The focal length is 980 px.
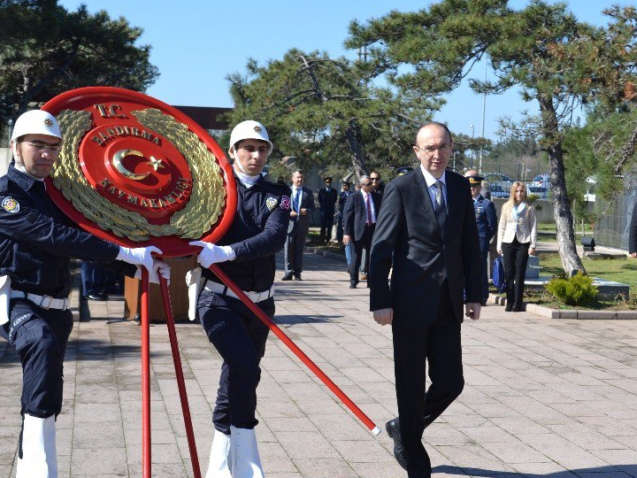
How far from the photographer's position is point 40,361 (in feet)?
14.5

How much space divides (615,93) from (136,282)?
7.18 metres

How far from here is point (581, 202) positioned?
1106 inches

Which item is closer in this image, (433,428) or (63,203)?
(63,203)

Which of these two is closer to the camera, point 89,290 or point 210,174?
point 210,174

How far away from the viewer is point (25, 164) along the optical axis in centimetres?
463

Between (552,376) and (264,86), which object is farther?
(264,86)

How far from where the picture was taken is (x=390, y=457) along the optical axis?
19.3 ft

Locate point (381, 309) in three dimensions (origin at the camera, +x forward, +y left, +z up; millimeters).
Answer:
(5088, -330, -366)

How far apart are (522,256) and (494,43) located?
4.25 m

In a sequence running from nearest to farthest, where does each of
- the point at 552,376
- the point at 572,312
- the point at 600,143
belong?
the point at 552,376, the point at 572,312, the point at 600,143

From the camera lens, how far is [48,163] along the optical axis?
4.64 m

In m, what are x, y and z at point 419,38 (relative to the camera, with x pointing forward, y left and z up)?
(17.35, -1.80, 3.56)

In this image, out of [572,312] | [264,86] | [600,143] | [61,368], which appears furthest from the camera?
[264,86]

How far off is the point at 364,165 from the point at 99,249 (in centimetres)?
1954

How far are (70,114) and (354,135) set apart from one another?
63.1 ft

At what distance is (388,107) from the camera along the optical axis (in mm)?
22335

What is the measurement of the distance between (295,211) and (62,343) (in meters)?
11.9

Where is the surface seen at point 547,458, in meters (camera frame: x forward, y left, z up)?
(5.95, -1.40, -1.34)

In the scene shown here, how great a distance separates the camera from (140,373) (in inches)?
331

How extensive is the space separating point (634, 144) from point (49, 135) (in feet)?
44.9

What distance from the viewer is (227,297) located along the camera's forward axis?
16.4 ft

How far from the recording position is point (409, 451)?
514cm
